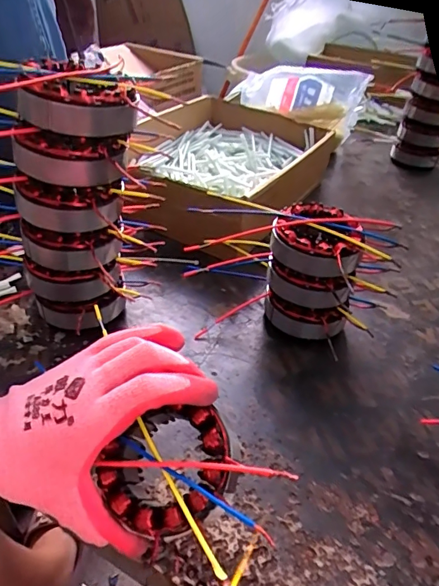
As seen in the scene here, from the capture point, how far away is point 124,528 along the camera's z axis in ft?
0.88

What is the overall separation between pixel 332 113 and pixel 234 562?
0.72 meters

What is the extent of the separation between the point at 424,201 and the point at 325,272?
44.6 cm

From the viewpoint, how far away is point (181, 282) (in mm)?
518

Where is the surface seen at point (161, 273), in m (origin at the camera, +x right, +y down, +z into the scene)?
(-0.068, -0.023, 0.527)

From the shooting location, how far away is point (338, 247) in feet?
1.30

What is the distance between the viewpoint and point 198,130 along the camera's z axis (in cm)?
75.5

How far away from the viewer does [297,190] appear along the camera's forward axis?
65.2cm

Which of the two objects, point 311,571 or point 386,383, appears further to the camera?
point 386,383

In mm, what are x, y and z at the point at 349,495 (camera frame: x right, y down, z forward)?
(98, 153, 339)

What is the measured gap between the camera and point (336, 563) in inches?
11.88

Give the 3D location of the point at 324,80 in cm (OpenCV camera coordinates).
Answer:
(18.3, -37.0, 77.9)

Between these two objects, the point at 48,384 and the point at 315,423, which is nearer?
the point at 48,384

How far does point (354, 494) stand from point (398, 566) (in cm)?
5.2

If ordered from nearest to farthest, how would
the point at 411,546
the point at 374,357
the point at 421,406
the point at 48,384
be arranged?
1. the point at 48,384
2. the point at 411,546
3. the point at 421,406
4. the point at 374,357

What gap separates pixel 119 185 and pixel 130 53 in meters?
1.57

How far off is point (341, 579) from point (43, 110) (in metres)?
0.38

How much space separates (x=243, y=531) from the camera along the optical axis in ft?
1.02

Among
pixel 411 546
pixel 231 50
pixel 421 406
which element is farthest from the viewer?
pixel 231 50

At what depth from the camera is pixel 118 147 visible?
13.84 inches

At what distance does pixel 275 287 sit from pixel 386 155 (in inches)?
22.40

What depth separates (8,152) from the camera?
13.83 inches
